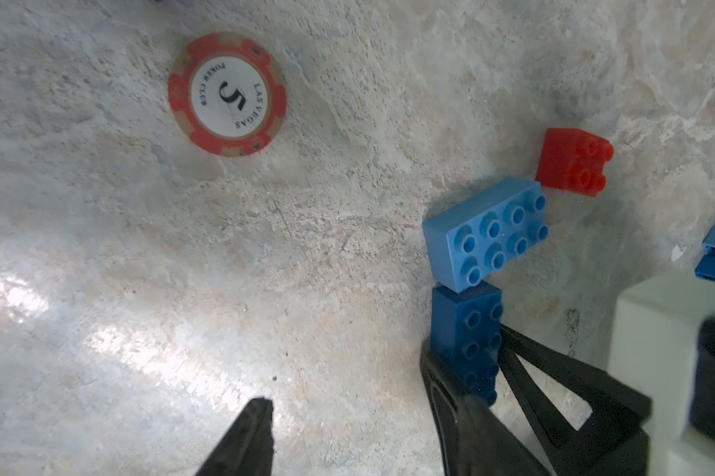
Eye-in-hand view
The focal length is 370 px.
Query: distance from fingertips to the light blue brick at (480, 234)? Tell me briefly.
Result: approx 10.5cm
